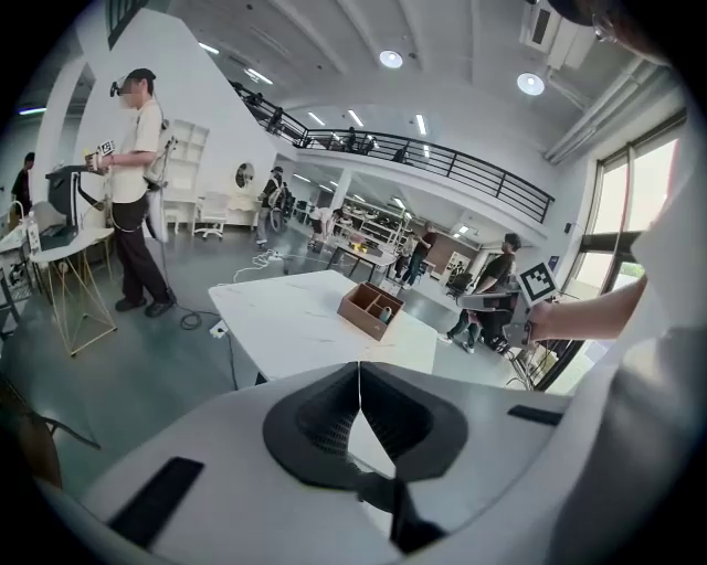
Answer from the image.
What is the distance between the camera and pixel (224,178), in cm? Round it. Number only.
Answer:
254
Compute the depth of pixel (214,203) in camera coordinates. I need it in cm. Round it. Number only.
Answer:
217
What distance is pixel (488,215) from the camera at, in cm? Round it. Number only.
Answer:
300
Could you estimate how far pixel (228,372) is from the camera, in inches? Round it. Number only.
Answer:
35
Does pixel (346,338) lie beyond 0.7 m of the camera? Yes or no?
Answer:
No
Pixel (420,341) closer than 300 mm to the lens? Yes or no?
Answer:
No
